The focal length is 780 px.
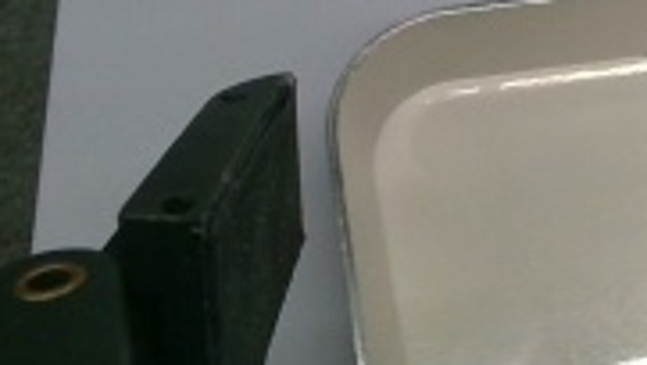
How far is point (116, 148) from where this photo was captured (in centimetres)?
17.8

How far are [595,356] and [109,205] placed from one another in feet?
0.338

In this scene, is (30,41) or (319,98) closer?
(319,98)

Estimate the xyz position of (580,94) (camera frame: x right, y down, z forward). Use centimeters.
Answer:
(6.0, -2.0, 17.5)

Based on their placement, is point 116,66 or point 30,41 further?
point 30,41

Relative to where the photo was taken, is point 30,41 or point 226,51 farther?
point 30,41

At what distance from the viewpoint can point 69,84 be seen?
18.7cm

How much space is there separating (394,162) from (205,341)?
0.101 meters

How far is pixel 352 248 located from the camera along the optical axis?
5.69 inches

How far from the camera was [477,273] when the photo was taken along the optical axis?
15.6 cm

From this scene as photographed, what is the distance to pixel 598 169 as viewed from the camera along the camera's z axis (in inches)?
6.49

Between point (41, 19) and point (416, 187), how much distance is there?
94.6 cm

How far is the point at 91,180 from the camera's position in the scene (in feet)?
0.574

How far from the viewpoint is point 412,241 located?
0.526 feet

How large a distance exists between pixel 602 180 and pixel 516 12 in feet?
0.139

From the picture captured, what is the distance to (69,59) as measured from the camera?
0.191 m

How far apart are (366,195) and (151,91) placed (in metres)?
0.058

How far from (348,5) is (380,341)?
86 mm

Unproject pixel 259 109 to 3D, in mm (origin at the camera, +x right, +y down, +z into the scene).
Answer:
(-7, -9, 92)

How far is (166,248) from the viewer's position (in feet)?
0.240

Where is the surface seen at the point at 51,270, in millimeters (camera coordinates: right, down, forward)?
(-23, 7, 73)
